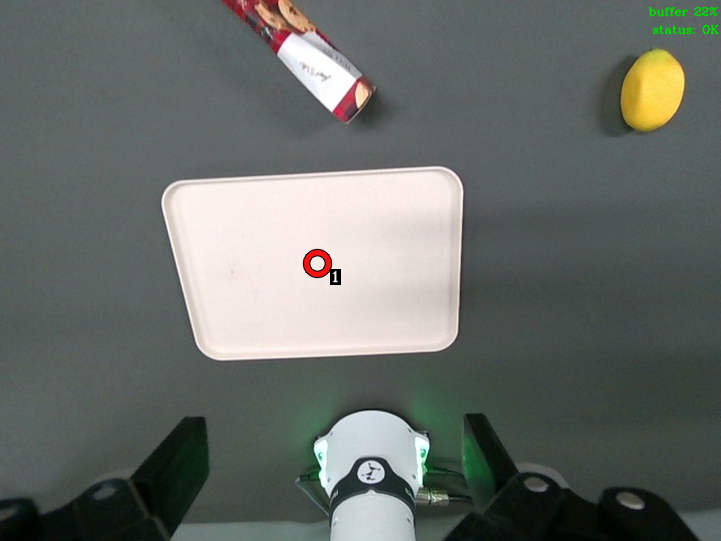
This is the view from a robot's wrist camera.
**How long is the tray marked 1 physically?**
about 0.371 metres

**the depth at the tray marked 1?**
about 0.577 metres

